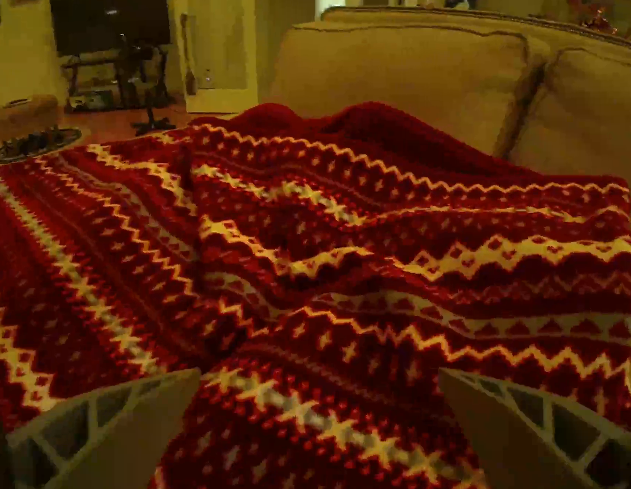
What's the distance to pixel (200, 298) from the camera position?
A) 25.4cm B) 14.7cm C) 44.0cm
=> A
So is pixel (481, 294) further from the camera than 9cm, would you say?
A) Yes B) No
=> A
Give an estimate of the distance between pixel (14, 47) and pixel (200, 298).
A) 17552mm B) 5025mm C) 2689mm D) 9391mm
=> B
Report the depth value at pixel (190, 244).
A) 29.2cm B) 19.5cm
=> A
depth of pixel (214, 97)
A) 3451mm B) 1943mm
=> A
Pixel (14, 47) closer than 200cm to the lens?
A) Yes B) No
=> B
